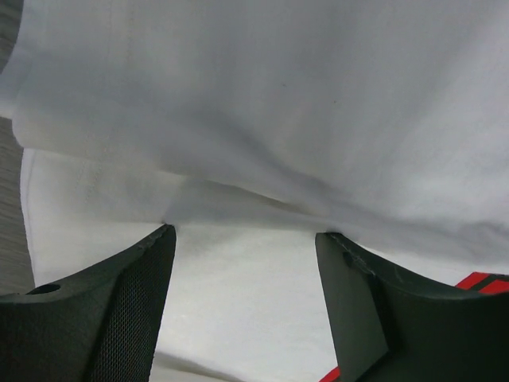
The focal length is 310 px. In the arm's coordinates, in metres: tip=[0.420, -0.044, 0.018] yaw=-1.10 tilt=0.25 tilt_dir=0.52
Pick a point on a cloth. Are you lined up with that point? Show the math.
Cloth: at (318, 95)
Spot straight below the gripper: (248, 229)
Error right in the image: about 0.025 m
Error up in the image: about 0.065 m
Image right, in the arm's axes = (cos(yaw), sin(yaw)) = (cos(-1.10), sin(-1.10)) = (0.454, -0.891)
Image up, in the arm's axes = (-sin(yaw), cos(yaw)) = (0.891, 0.454)
Move = error right * image right + error up * image up = 0.025 * (0.454, -0.891) + 0.065 * (0.891, 0.454) = (0.069, 0.007) m
Target = tip + move = (0.420, -0.044) + (0.069, 0.007) = (0.489, -0.037) m
Length of the move = sqrt(0.069^2 + 0.007^2) = 0.069 m
Lined up (within 0.02 m)? 0.069 >= 0.02, so no
